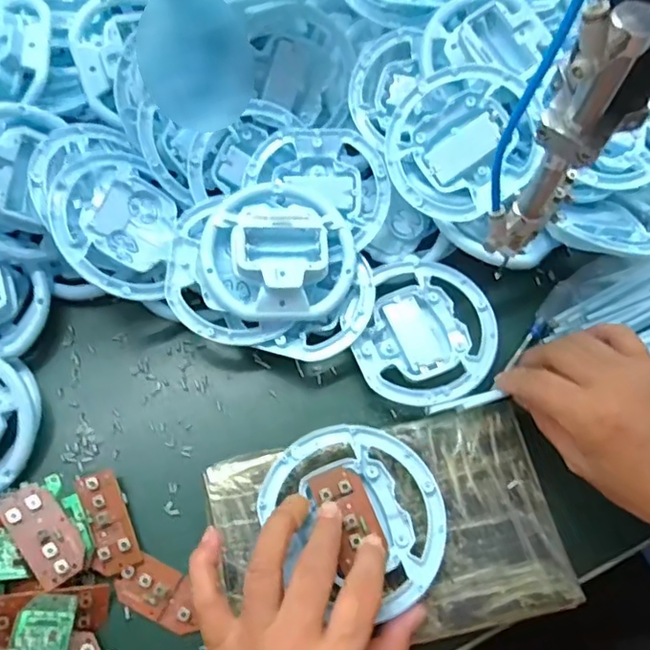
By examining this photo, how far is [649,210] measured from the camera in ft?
1.393

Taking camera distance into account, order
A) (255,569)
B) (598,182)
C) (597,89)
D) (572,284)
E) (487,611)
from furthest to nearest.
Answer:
1. (572,284)
2. (598,182)
3. (487,611)
4. (255,569)
5. (597,89)

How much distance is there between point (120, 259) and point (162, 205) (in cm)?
5.5

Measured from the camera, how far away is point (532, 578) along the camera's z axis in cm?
33.8

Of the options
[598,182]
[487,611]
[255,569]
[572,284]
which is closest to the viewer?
[255,569]

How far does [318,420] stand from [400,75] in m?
0.265

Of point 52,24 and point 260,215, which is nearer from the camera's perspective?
point 260,215

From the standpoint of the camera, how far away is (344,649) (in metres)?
0.265

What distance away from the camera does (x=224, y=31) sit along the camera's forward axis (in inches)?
16.34

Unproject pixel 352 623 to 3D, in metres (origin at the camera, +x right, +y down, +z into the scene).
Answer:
(0.013, 0.139, 0.272)

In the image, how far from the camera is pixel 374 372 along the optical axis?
1.300ft

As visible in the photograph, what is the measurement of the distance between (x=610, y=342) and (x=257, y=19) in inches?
12.72

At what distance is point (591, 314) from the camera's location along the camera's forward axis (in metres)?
0.413

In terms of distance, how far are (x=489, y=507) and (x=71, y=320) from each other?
0.315m

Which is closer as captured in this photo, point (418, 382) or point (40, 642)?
point (40, 642)

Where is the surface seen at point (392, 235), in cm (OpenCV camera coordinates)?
(5.1, -6.7, 43.8)

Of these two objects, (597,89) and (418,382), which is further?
(418,382)

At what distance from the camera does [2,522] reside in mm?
341

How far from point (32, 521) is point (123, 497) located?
0.053 metres

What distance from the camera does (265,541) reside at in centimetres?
29.8

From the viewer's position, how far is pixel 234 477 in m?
0.358

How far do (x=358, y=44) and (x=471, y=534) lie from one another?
1.204ft

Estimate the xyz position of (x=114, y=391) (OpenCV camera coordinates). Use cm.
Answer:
(-14.5, 4.6, 40.2)
